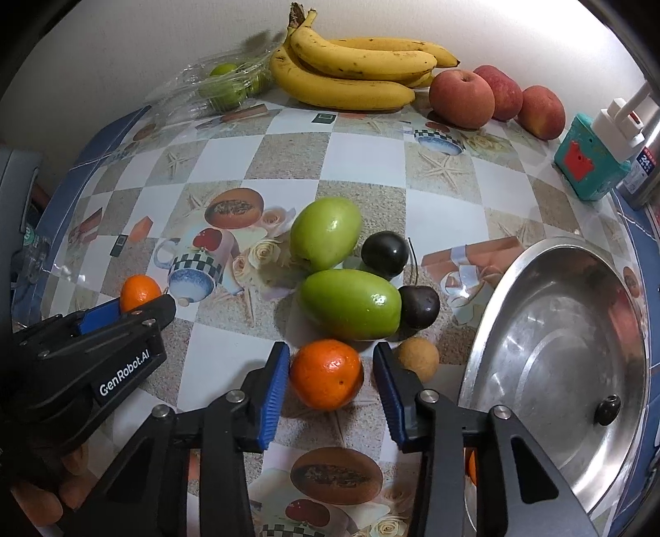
**Question:** which one is more distant the surface at (333, 402) or the surface at (296, 141)
**Answer:** the surface at (296, 141)

**Question:** which one is more distant the surface at (434, 242) or the surface at (236, 76)
**Answer:** the surface at (236, 76)

**Question:** which one is more distant the bench at pixel (363, 174) or the surface at (198, 376)
**Answer:** the bench at pixel (363, 174)

**Question:** which one is more distant the surface at (137, 262) or the surface at (393, 126)
**Answer:** the surface at (393, 126)

**Question:** For the log: distance between the bench at pixel (363, 174) and the surface at (296, 141), in centimetres?
**Answer:** roughly 7.6 cm

**Question:** how far is it the surface at (198, 376) to the surface at (434, 242)
Use centimetres.
**Answer:** roughly 18.3 cm

**Question:** If you measured straight from the surface at (333, 402) to the surface at (393, 126) with a ruler, what would you get, in centimetres?
**Answer:** roughly 24.0 cm

